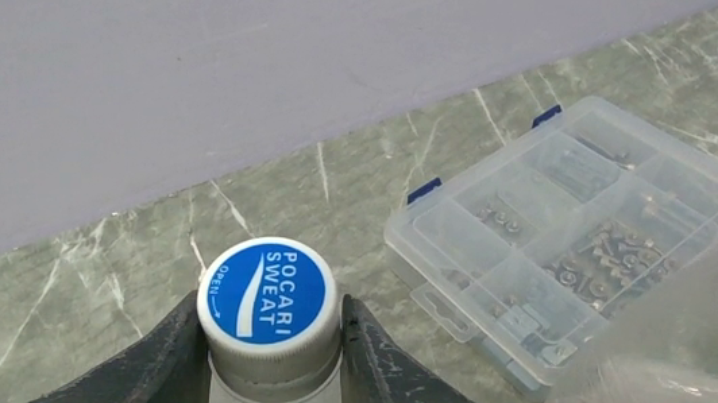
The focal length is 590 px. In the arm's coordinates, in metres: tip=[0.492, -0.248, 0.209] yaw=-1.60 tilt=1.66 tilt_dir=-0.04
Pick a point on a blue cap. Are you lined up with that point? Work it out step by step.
Blue cap: pixel (269, 298)
Spot straight below the gripper: (282, 309)
Gap right in the picture ≈ 0.000 m
Gap up in the picture ≈ -0.016 m
Picture right, in the arm's axes = (cos(yaw), sin(yaw)) = (cos(-1.60), sin(-1.60)) = (-0.029, -1.000)
Picture up, in the arm's axes = (-sin(yaw), cos(yaw)) = (1.000, -0.029)
Move = gap right × picture right + gap up × picture up = 0.000 × (-0.029, -1.000) + (-0.016) × (1.000, -0.029) = (-0.016, 0.000) m
Target = tip + move = (0.492, -0.248) + (-0.016, 0.000) = (0.476, -0.248) m
Length of the move = √((-0.016)² + 0.000²) = 0.016 m
Lined up (within 0.02 m)? 0.016 < 0.02, so yes
